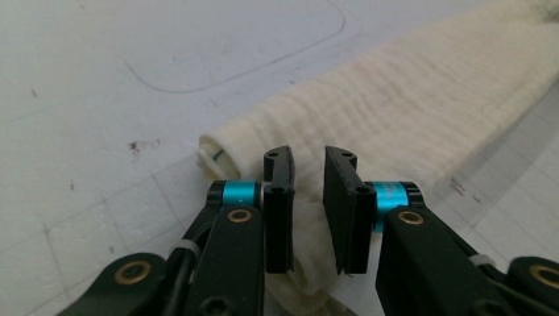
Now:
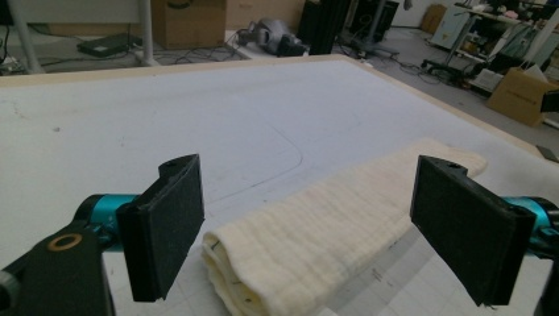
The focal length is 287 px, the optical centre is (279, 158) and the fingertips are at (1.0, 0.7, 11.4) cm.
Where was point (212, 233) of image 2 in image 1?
[213, 136]
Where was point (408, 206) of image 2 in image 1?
[518, 79]
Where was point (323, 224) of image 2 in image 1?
[380, 120]
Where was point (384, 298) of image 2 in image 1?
[468, 219]
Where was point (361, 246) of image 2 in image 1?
[442, 149]
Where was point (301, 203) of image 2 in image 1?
[348, 84]
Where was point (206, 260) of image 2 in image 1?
[204, 171]
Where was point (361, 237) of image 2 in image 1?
[441, 135]
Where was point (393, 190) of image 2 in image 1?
[490, 58]
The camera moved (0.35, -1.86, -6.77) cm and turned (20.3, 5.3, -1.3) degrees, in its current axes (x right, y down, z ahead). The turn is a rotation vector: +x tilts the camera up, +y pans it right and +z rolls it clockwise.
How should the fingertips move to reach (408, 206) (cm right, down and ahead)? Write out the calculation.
In image 1: (518, 79)
Lens distortion: small
Without the rotation = (518, 79) rotated by (-20.3, -5.3, 1.3) degrees = (471, 189)
Shift in x = 471 − 408 = 63 px
Pixels from centre = 471 − 279 = 192 px
Depth = (focal length × move right − pixels from centre × move ahead) / shift = (287 × 0.35 − 192 × (-6.77)) / 63 = (100.45 − (-1299.84)) / 63 = 1400.29 / 63 = 22.2 cm
Right of the camera = (x − centre x) × depth / focal length = (408 − 279) × 22.2 / 287 = 10.0 cm
Down from the camera = (y − centre y) × depth / focal length = (206 − 158) × 22.2 / 287 = 3.7 cm
Offset = (right, down, depth) − fingertips = (10.0, 3.7, 22.2) − (1.0, 0.7, 11.4) = (9.0, 3.0, 10.8) cm
Between the fingers? no
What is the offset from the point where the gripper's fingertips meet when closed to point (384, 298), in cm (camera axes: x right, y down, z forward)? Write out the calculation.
In image 1: (468, 219)
Lens distortion: small
Without the rotation = (468, 219) rotated by (-20.3, -5.3, 1.3) degrees = (454, 336)
Shift in x = 454 − 384 = 70 px
Pixels from centre = 454 − 279 = 175 px
Depth = (focal length × move right − pixels from centre × move ahead) / shift = (287 × 0.35 − 175 × (-6.77)) / 70 = (100.45 − (-1184.75)) / 70 = 1285.2 / 70 = 18.4 cm
Right of the camera = (x − centre x) × depth / focal length = (384 − 279) × 18.4 / 287 = 6.7 cm
Down from the camera = (y − centre y) × depth / focal length = (298 − 158) × 18.4 / 287 = 9.0 cm
Offset = (right, down, depth) − fingertips = (6.7, 9.0, 18.4) − (1.0, 0.7, 11.4) = (5.7, 8.3, 7.0) cm
Between the fingers? no
